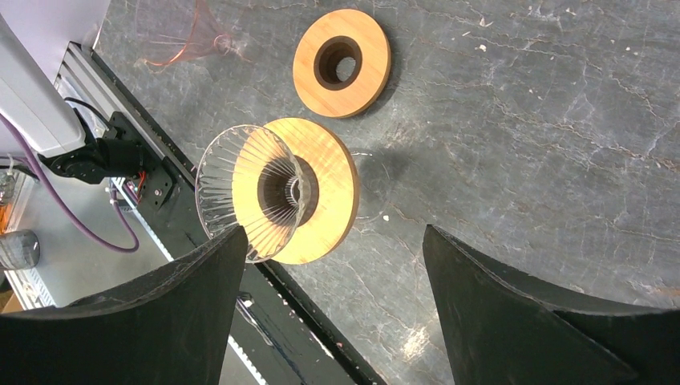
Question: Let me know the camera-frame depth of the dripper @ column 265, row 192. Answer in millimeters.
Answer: 294 millimeters or so.

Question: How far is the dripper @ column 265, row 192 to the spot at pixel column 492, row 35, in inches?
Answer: That's roughly 10.7 inches.

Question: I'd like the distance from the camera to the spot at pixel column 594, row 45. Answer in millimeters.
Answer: 305 millimeters or so.

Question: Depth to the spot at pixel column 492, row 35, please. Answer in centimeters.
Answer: I'd say 34.1 centimeters.

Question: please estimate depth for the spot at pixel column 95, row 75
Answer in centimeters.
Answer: The depth is 64.5 centimeters.

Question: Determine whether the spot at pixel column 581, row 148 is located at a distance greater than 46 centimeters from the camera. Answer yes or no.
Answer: No

